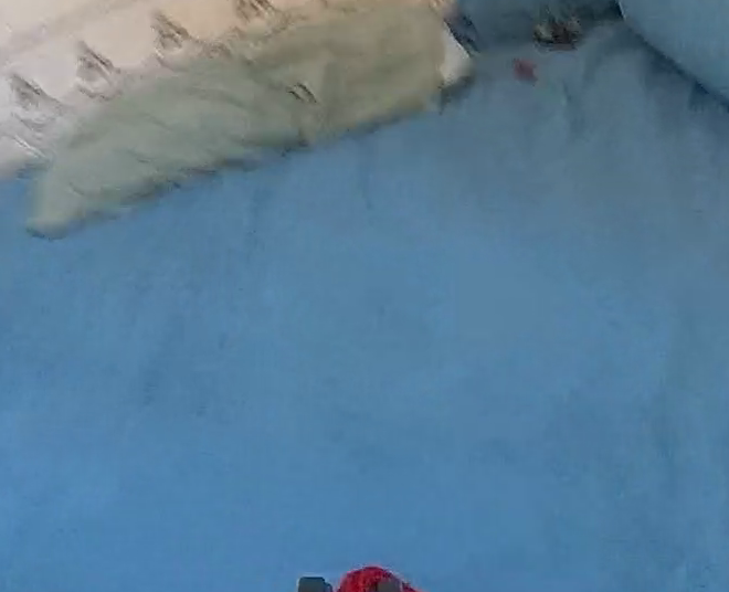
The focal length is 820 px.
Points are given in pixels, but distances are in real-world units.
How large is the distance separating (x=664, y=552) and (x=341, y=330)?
30.6 centimetres

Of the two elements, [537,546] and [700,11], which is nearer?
[537,546]

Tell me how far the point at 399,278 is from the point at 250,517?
25.9 cm

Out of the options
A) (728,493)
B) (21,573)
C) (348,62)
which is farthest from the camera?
(348,62)

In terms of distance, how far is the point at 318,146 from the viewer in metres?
1.017

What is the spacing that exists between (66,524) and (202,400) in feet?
0.421

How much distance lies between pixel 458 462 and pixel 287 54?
2.793 feet

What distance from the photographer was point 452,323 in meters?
0.529

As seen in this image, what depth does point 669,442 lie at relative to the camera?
362mm

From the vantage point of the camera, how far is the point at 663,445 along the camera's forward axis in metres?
0.361

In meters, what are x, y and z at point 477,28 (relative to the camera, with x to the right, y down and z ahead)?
(0.166, -0.401, 1.162)

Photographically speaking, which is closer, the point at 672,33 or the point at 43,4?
the point at 672,33

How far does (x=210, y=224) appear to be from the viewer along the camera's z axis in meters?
0.885

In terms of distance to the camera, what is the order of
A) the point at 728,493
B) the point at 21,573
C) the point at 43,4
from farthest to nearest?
the point at 43,4 → the point at 21,573 → the point at 728,493

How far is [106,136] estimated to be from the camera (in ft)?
3.639

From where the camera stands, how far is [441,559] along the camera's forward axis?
34.1 centimetres

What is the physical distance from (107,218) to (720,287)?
819 mm

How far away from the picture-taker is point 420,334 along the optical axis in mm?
531

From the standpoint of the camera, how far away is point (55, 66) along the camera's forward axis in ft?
4.642

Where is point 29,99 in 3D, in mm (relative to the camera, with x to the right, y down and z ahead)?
(-630, -391, 1440)

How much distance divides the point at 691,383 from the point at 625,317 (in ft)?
0.276

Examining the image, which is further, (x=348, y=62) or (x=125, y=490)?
(x=348, y=62)

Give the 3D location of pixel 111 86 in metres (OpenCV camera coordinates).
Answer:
(-0.455, -0.392, 1.411)
